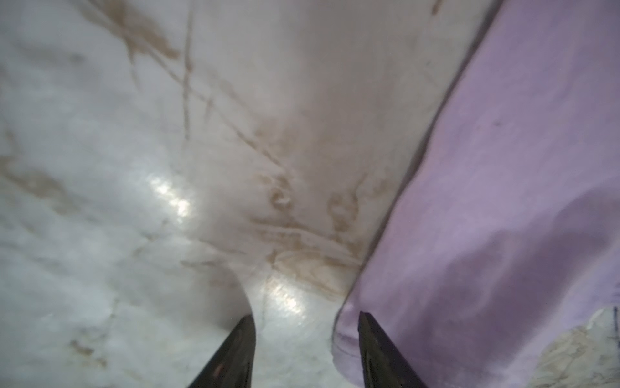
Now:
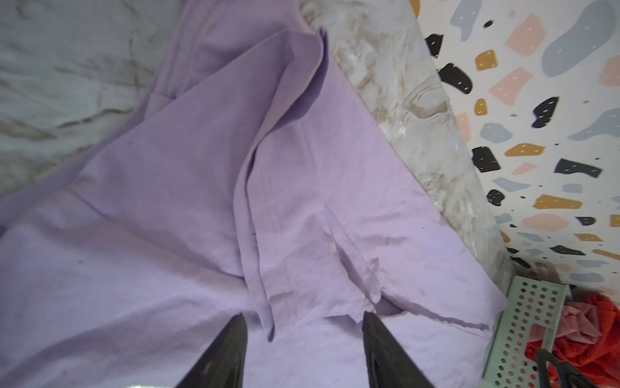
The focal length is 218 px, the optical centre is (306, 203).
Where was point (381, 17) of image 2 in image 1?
out of view
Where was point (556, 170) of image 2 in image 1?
out of view
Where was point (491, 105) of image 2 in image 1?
out of view
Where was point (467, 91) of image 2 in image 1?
out of view
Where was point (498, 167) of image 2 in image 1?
out of view
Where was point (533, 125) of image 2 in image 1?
out of view
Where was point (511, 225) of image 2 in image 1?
out of view
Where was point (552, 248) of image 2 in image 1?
out of view
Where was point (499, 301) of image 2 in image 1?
out of view
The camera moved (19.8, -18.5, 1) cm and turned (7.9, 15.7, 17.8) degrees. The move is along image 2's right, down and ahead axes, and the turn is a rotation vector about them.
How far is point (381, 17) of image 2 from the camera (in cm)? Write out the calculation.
Match in image 1: out of view, so can't triangulate
Depth by eye ≈ 20.1 cm
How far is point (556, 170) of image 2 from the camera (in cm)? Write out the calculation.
Match in image 1: out of view, so can't triangulate
Depth by eye ≈ 30.3 cm
